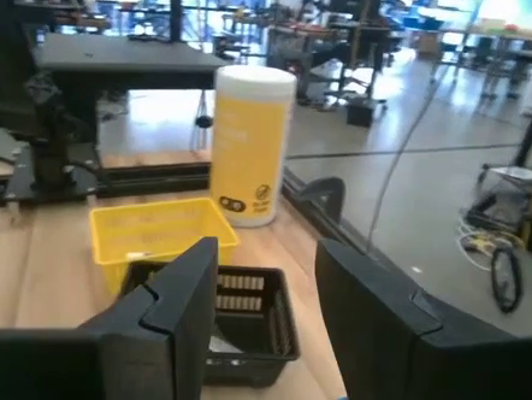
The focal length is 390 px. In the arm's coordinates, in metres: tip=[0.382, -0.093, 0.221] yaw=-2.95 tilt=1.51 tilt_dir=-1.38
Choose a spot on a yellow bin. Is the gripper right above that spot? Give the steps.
Yellow bin: pixel (148, 231)
Where the gripper would land: below the image
Error right in the image ≈ -0.110 m
Error up in the image ≈ 0.344 m
Image right, in the arm's axes = (cos(yaw), sin(yaw)) = (cos(-2.95), sin(-2.95)) = (-0.982, -0.190)
Image up, in the arm's axes = (-sin(yaw), cos(yaw)) = (0.190, -0.982)
Move = error right × image right + error up × image up = -0.110 × (-0.982, -0.190) + 0.344 × (0.190, -0.982) = (0.173, -0.317) m
Target = tip + move = (0.382, -0.093) + (0.173, -0.317) = (0.555, -0.410) m
Distance to move = √(0.173² + (-0.317)²) = 0.361 m
Lined up (within 0.02 m)? 0.361 ≥ 0.02, so no
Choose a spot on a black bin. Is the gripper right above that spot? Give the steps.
Black bin: pixel (253, 321)
Where the gripper would land: below the image
Error right in the image ≈ 0.024 m
Error up in the image ≈ 0.218 m
Image right, in the arm's axes = (cos(yaw), sin(yaw)) = (cos(-2.95), sin(-2.95)) = (-0.982, -0.190)
Image up, in the arm's axes = (-sin(yaw), cos(yaw)) = (0.190, -0.982)
Move = error right × image right + error up × image up = 0.024 × (-0.982, -0.190) + 0.218 × (0.190, -0.982) = (0.018, -0.219) m
Target = tip + move = (0.382, -0.093) + (0.018, -0.219) = (0.400, -0.312) m
Distance to move = √(0.018² + (-0.219)²) = 0.220 m
Lined up (within 0.02 m)? 0.220 ≥ 0.02, so no
